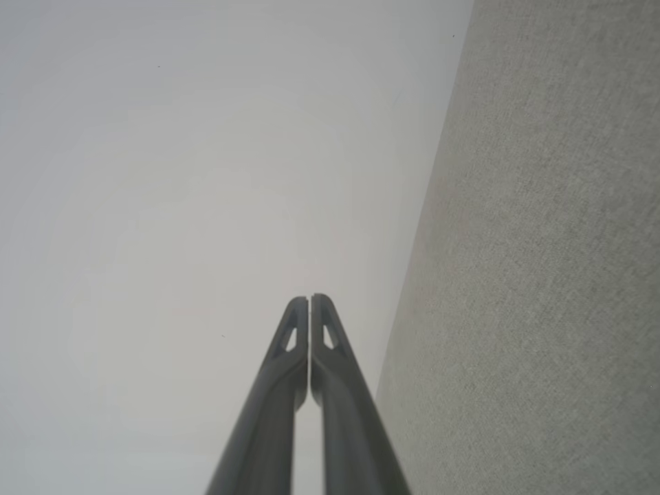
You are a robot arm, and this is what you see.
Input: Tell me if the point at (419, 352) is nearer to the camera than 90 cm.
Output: yep
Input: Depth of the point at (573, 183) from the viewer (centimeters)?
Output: roughly 17.5 cm
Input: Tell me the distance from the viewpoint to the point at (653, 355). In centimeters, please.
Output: roughly 13.5 cm
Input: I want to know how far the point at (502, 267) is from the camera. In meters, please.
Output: roughly 0.230 m
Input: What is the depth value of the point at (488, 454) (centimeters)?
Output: roughly 23.9 cm
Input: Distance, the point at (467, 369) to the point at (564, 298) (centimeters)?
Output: roughly 11.4 cm
